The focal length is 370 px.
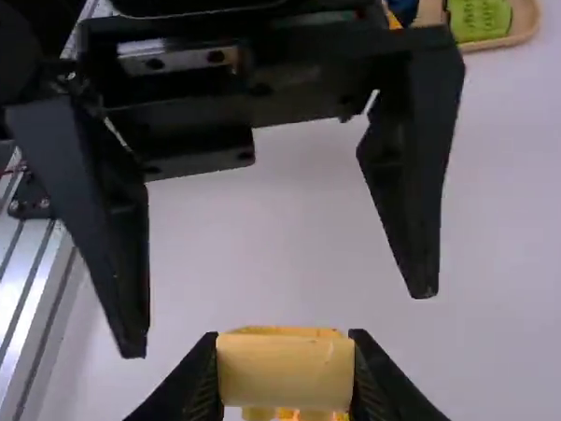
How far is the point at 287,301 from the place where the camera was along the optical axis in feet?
1.041

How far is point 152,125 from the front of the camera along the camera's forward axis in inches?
5.50

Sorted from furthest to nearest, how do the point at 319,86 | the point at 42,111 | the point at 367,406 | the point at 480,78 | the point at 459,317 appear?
1. the point at 480,78
2. the point at 459,317
3. the point at 319,86
4. the point at 42,111
5. the point at 367,406

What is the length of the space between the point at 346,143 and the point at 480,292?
18.6 cm

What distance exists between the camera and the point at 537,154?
32.1cm

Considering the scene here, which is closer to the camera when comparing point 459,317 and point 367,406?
point 367,406

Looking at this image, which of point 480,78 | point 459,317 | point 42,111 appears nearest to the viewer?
point 42,111

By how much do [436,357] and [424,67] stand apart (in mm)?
230

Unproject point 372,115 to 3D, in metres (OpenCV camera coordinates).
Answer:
(0.038, -0.039, 0.151)

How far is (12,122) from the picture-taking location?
10.2cm

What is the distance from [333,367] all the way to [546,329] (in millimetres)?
260

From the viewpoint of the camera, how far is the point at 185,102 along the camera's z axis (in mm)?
129

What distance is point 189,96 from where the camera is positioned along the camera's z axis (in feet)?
0.420

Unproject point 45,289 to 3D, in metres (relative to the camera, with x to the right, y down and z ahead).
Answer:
(-0.222, 0.075, 0.344)

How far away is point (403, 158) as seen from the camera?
4.91 inches

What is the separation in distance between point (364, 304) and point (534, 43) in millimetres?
326

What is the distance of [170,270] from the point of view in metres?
0.360

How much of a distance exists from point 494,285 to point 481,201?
7.5cm

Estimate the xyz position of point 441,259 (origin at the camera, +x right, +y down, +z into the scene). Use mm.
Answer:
(134, 40, 301)

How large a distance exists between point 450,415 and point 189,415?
0.257 metres

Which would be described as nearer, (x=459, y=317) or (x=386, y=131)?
(x=386, y=131)

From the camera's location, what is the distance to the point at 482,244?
0.977ft

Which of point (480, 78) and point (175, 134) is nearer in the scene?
point (175, 134)
